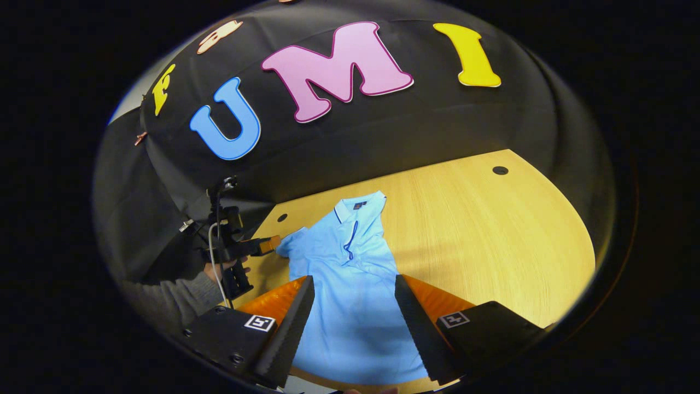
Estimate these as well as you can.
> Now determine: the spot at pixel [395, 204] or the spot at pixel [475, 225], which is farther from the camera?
spot at pixel [395, 204]
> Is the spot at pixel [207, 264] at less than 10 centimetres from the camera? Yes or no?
No
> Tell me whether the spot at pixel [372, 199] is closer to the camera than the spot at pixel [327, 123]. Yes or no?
No
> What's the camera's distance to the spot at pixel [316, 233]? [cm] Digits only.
53
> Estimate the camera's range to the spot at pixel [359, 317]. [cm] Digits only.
25
